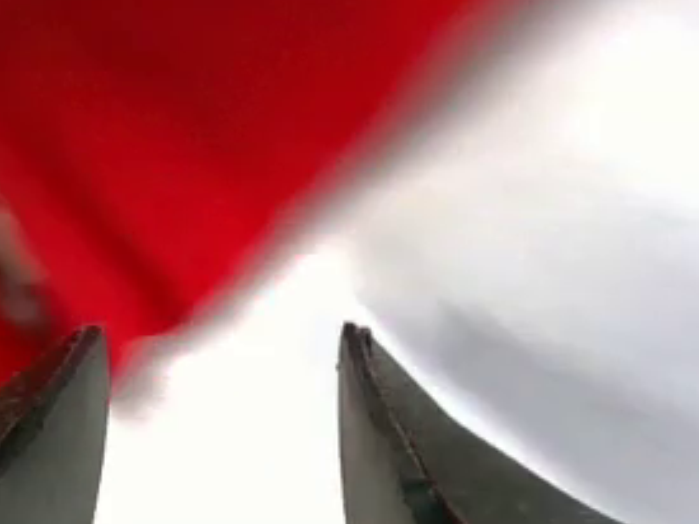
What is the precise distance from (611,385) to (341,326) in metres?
0.047

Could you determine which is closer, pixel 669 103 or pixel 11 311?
pixel 669 103

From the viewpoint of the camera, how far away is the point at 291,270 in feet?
0.581

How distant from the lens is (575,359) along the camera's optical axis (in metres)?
0.153

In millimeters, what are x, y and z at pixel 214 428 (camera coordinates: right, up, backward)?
(-29, -35, -209)

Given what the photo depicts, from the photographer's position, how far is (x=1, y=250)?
208mm

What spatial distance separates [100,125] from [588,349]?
0.094 m

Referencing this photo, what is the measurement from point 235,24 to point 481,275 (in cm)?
5.5

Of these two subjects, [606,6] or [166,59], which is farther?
[166,59]

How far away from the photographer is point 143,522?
0.241m

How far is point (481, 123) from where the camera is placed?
0.144 meters

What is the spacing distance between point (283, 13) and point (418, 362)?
62 millimetres

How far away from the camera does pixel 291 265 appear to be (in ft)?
0.580

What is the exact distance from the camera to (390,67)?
14.5 centimetres

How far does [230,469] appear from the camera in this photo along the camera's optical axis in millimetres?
212

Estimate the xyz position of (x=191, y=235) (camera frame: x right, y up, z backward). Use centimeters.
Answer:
(-2.9, 0.5, -18.0)

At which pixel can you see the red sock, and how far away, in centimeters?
(257, 6), 15.1 centimeters
